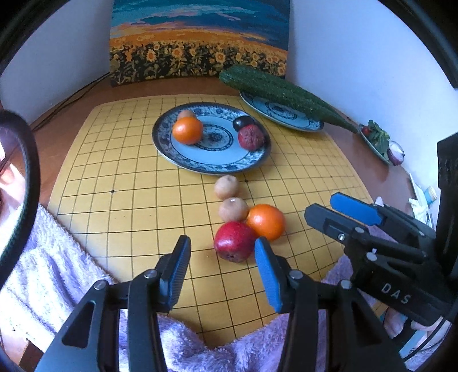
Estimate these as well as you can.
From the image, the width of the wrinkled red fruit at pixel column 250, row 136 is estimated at 3.0 cm.
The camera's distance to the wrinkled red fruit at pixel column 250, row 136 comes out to 19.0 cm.
